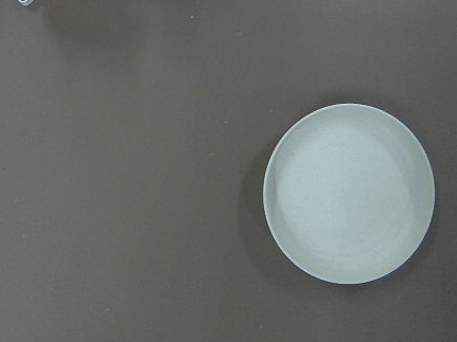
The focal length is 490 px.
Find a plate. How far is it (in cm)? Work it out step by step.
Position in the image: (348, 189)
Opposite edges: (348, 104), (348, 283)
Apparent size = 283 - 104 = 179 px
Physical size: about 19.1 cm
Distance from the camera = focal length * physical size / apparent size = 490 * 19.1 / 179 = 52.3 cm
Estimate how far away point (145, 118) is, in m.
0.54
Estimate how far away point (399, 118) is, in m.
0.57
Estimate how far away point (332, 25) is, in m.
0.57
